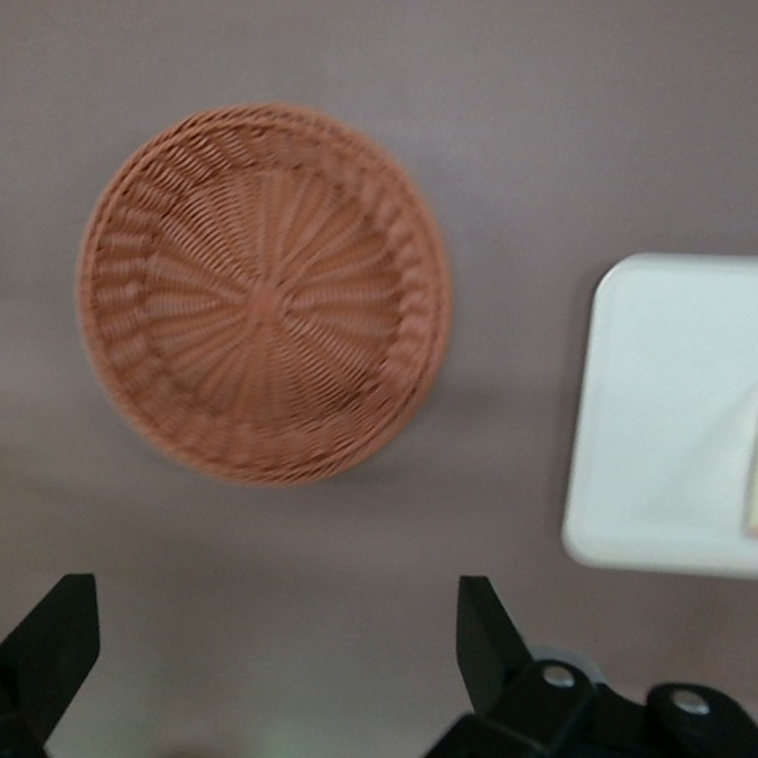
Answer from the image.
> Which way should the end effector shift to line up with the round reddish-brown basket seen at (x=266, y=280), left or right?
left
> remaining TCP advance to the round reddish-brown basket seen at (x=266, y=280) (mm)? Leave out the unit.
362
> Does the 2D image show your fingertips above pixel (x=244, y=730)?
yes
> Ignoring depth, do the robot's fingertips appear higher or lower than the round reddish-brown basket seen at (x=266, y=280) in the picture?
lower
